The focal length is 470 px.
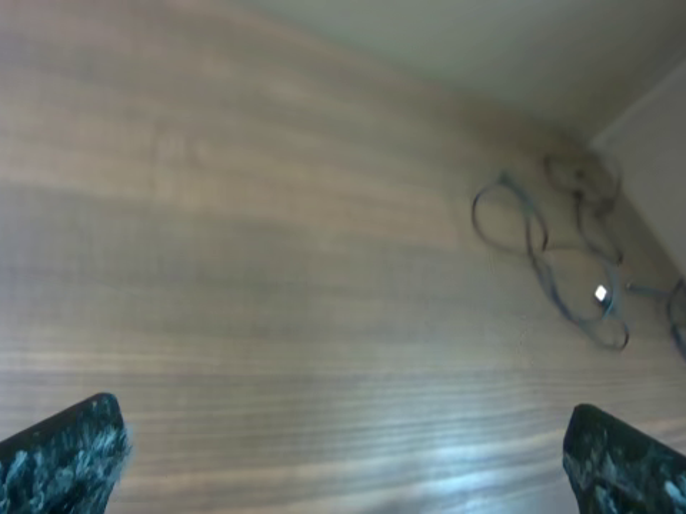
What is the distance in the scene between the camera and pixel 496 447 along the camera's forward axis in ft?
1.37

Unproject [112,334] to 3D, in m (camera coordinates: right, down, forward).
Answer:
(-0.156, 0.053, 0.315)

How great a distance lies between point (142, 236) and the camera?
0.37 metres

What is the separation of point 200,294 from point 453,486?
0.837ft

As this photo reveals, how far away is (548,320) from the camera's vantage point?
0.57 metres

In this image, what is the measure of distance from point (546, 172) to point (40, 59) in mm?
767

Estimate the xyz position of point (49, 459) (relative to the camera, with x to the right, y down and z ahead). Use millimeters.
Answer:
(-46, 32, 72)

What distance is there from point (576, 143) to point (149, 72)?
0.90 metres

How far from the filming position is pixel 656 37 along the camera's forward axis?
2.837 feet

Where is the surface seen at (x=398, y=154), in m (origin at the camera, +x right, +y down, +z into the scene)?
(0.074, -0.137, 0.623)

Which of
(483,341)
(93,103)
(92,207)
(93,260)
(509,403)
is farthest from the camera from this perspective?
(483,341)

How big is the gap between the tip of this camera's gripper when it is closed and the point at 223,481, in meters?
0.24

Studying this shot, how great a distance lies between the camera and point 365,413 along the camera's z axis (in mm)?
373

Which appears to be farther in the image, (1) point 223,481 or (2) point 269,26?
(2) point 269,26

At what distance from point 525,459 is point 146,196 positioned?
1.355 feet

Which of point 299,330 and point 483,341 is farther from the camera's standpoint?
point 483,341

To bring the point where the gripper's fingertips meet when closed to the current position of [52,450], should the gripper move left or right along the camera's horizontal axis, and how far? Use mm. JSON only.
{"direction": "left", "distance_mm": 47}

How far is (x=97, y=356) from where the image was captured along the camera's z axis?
303 millimetres

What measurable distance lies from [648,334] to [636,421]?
188 millimetres

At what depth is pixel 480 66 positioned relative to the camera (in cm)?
83.8

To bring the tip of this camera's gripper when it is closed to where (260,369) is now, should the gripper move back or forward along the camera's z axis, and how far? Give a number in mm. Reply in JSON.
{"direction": "forward", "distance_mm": 257}

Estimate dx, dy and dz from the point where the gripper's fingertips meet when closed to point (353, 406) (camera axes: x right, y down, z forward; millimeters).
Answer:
(8, 86, 276)

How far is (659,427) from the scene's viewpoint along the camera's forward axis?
0.55m

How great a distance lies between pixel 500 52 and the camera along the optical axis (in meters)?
0.82

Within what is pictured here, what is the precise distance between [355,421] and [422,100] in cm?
56.3

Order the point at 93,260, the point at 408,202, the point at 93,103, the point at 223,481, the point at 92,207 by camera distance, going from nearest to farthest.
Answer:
the point at 223,481
the point at 93,260
the point at 92,207
the point at 93,103
the point at 408,202

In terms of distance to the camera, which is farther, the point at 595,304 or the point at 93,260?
the point at 595,304
